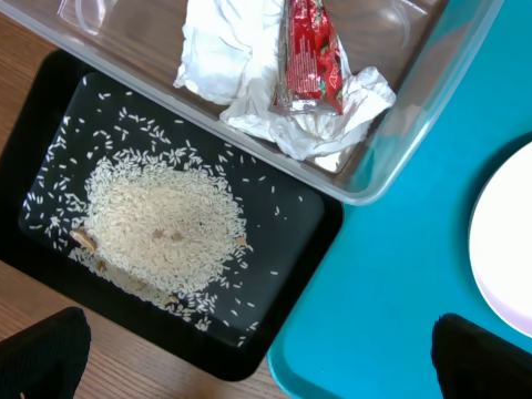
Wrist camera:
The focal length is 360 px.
The approach-axis offset between the TCP and the black tray at (211, 350) is 165 mm.
The approach-axis offset between the TCP and the red wrapper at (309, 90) is 205 mm.
The approach-axis offset between the TCP and the teal tray at (392, 278) is 192 mm.
Aligning the TCP with the red wrapper requires a shift to the right.
The teal tray at (392, 278) lies to the gripper's right.
The horizontal and vertical correction to target the black tray at (211, 350) is 47 mm to the left and 197 mm down.
